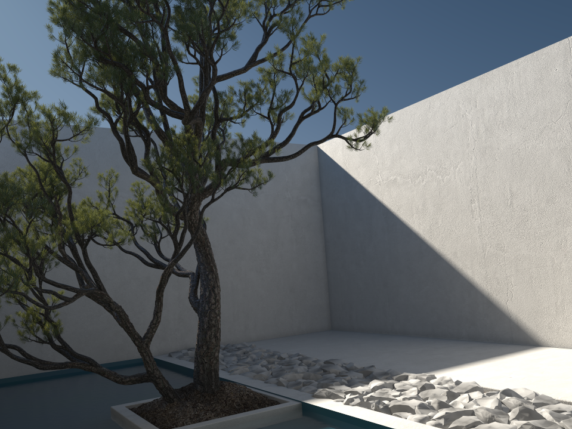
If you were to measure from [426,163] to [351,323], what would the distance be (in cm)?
250

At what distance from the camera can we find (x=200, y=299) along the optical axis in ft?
11.8

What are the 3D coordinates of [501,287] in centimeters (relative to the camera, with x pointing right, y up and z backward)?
(218, -73, -525)

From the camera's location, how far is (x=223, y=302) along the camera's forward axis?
6.84 m

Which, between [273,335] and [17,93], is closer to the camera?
[17,93]

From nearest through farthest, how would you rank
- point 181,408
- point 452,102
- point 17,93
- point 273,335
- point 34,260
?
point 34,260, point 17,93, point 181,408, point 452,102, point 273,335

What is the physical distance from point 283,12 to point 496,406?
279 centimetres

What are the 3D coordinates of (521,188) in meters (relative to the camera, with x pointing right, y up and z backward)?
(2.27, 0.25, -5.10)

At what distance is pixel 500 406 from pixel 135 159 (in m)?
2.55

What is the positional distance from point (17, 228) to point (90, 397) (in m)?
2.64

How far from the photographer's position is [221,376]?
461 centimetres

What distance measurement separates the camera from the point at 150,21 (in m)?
2.54

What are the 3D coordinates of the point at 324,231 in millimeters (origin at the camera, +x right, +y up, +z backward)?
(567, -258, -7830)

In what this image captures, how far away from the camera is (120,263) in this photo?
20.4ft

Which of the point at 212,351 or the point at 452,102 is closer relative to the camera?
the point at 212,351

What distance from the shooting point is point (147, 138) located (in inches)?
135

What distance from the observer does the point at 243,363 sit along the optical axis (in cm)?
506

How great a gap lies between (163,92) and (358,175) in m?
4.28

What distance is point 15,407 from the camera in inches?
164

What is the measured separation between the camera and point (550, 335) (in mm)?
4806

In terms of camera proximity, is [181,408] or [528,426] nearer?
[528,426]

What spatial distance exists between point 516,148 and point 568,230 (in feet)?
3.13

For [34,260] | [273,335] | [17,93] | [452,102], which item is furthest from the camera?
[273,335]
